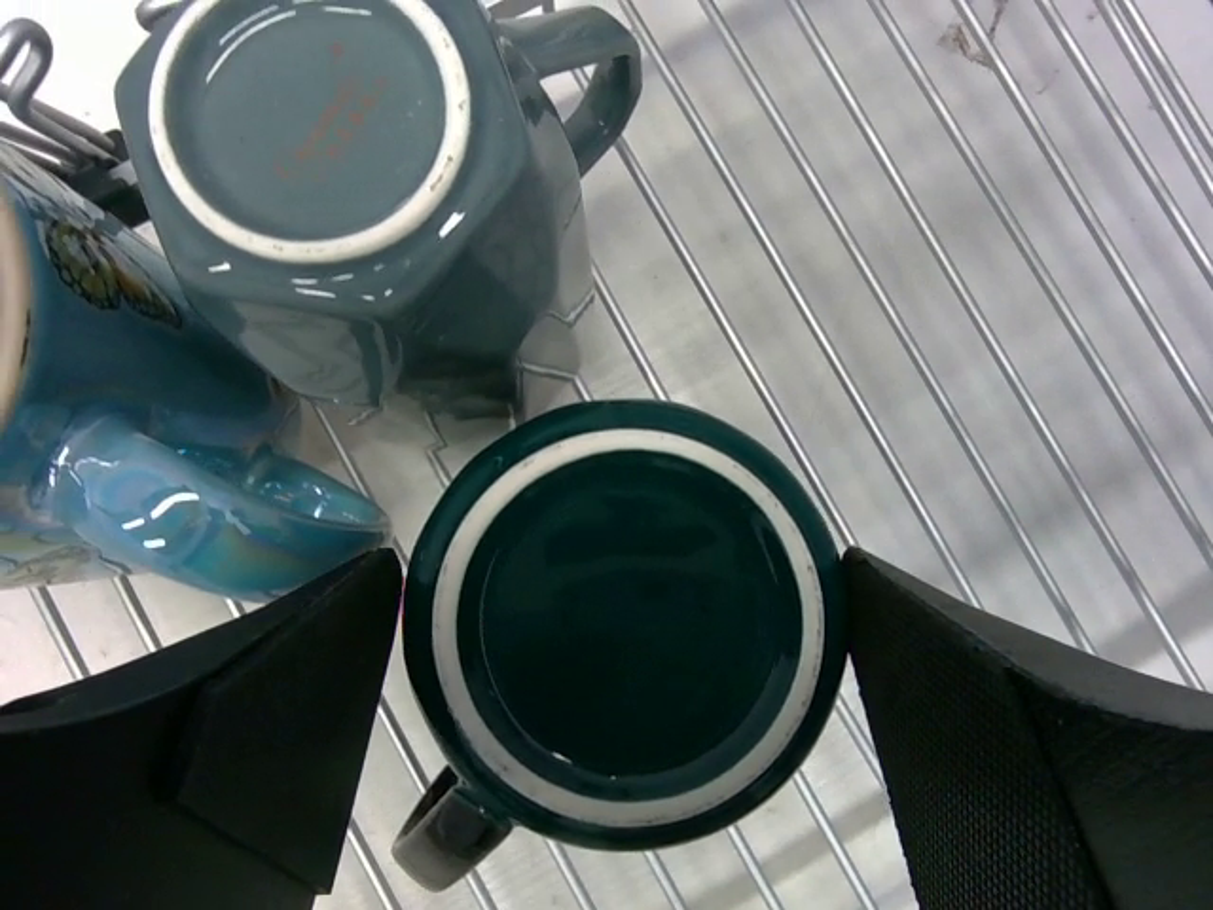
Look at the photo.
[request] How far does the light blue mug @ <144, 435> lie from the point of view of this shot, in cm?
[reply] 13.1cm.
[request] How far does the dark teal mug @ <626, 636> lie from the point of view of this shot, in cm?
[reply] 13.5cm.
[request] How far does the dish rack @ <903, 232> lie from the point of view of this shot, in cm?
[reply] 27.5cm.
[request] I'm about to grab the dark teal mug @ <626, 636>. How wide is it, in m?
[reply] 0.079m.
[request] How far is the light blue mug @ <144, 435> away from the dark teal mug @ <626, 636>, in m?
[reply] 0.093m.
